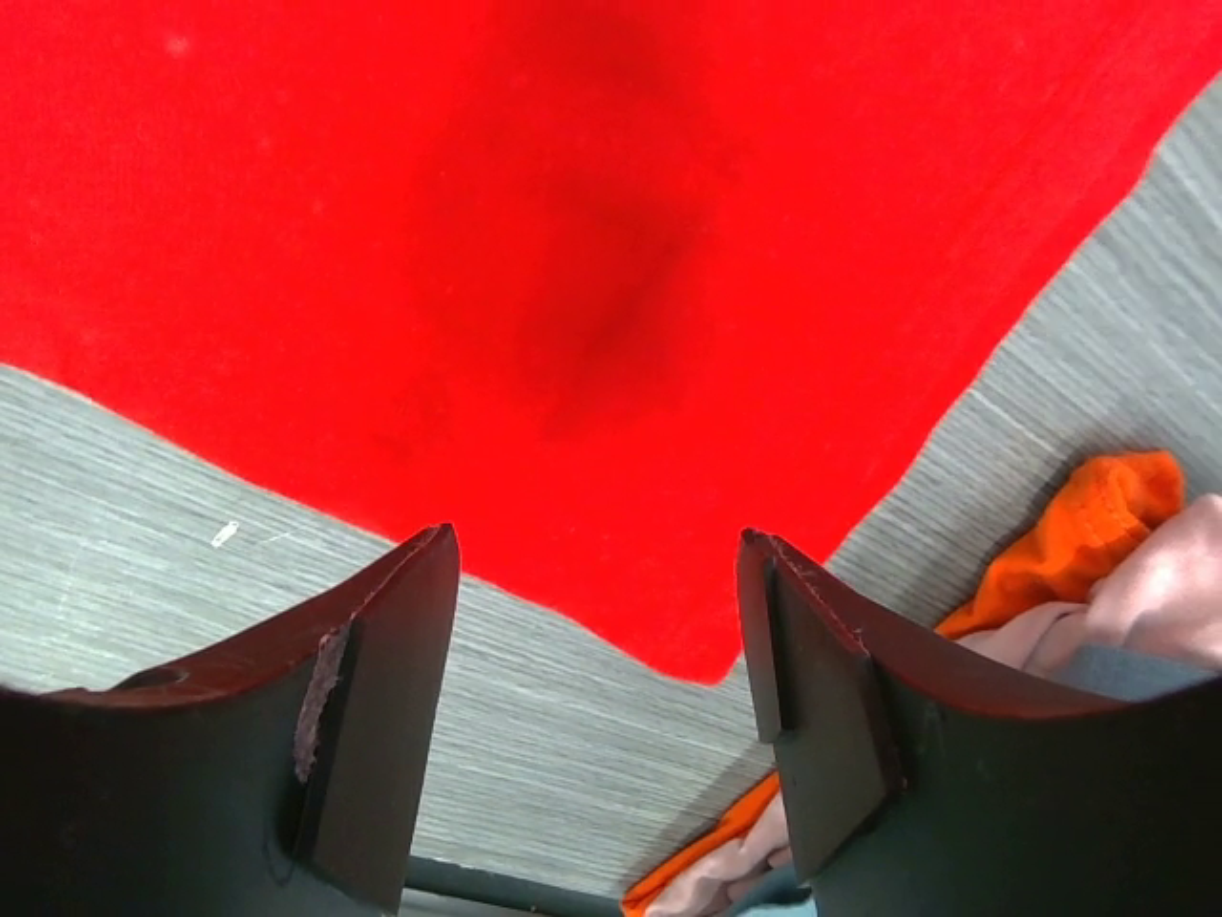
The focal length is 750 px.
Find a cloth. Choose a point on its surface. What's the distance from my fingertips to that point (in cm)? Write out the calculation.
Where the fingertips would meet: pixel (599, 548), depth ≈ 14.9 cm
Cloth: pixel (1117, 497), depth ≈ 19.1 cm
Ahead = object depth − fingertip depth = 19.1 − 14.9 = 4.2 cm
Right of the fingertips ≈ 13.3 cm
Down from the fingertips ≈ -0.8 cm
Straight-line distance = √(ahead² + right² + down²) = √(4.2² + 13.3² + (-0.8)²) = 14.0 cm
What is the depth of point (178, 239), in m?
0.140
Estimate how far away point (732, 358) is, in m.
0.174
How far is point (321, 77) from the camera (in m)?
0.131
